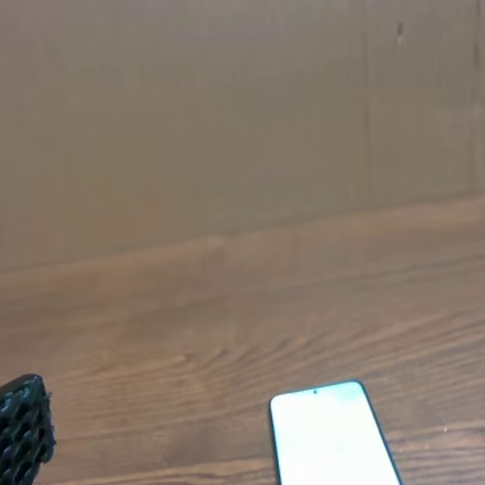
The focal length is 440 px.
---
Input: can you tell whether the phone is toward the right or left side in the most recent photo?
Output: right
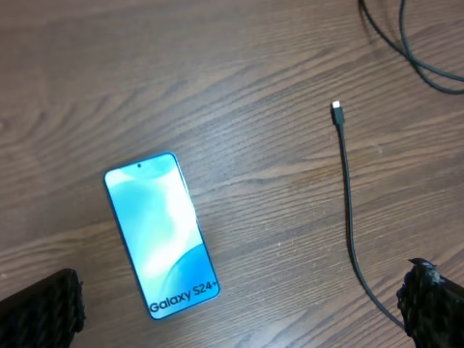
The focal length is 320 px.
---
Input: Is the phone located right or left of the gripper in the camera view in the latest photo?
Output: left
